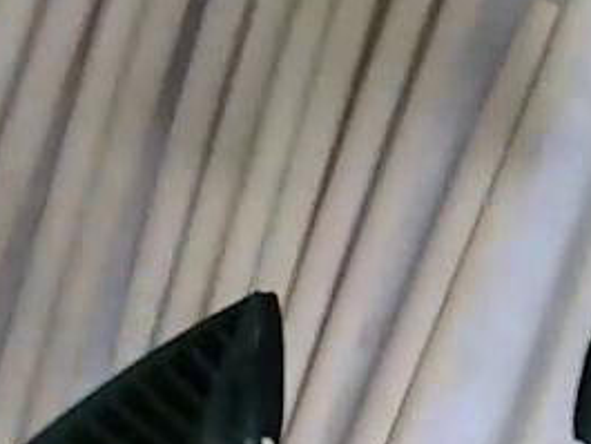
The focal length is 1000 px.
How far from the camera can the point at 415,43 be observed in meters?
0.14

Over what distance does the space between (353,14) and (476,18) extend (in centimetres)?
1.8

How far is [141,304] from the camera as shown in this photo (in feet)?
0.49

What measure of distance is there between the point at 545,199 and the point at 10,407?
0.279 ft

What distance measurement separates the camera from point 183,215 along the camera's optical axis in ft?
0.48

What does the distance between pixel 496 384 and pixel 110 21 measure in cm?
7.9

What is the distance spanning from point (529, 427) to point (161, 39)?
3.18 inches

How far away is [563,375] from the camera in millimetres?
153

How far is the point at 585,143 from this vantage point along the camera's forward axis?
147mm

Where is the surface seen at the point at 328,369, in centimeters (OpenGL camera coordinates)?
(0.5, -2.2, -15.2)

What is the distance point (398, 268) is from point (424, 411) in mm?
23

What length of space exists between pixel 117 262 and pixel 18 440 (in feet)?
0.10

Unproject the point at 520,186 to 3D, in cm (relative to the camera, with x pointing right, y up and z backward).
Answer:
(3.4, 0.5, -14.8)

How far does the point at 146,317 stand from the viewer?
0.489ft

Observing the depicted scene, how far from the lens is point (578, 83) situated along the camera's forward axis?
0.479 ft

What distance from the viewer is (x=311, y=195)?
0.15 m

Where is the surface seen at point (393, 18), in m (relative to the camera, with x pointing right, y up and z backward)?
(0.014, 0.029, -0.142)

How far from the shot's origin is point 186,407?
0.11 meters
